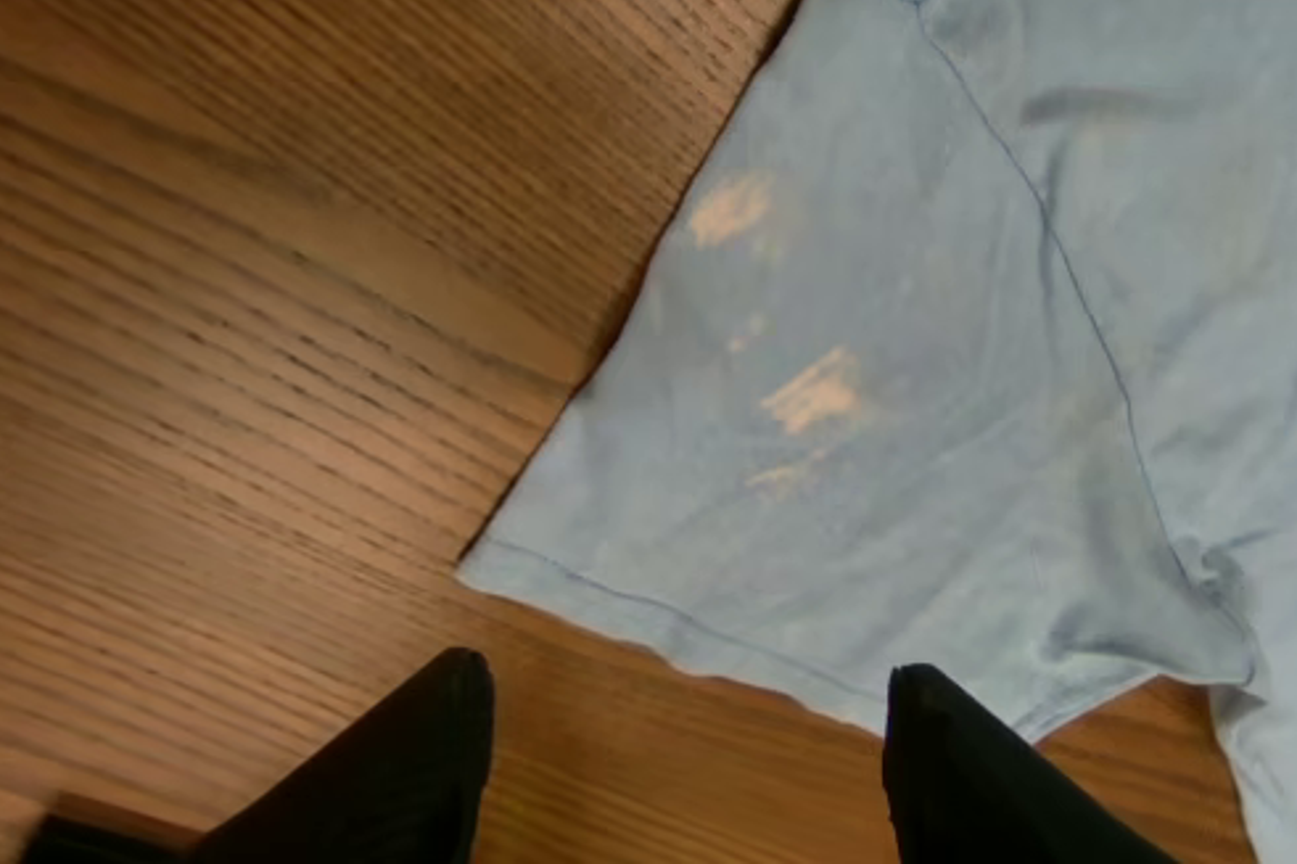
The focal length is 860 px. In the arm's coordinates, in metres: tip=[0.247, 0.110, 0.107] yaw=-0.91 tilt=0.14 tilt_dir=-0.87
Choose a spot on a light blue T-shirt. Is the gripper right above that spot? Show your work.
Light blue T-shirt: at (1052, 416)
Spot straight below the gripper: (622, 316)
Offset right in the image ≈ 0.114 m
Offset up in the image ≈ -0.033 m
Image right, in the arm's axes = (cos(yaw), sin(yaw)) = (cos(-0.91), sin(-0.91)) = (0.614, -0.790)
Image up, in the arm's axes = (-sin(yaw), cos(yaw)) = (0.790, 0.614)
Move = offset right × image right + offset up × image up = 0.114 × (0.614, -0.790) + (-0.033) × (0.790, 0.614) = (0.044, -0.110) m
New position = tip + move = (0.247, 0.110) + (0.044, -0.110) = (0.291, 0.000) m
Length of the move = √(0.044² + (-0.110)²) = 0.118 m
Lined up (within 0.02 m)? 0.118 ≥ 0.02, so no
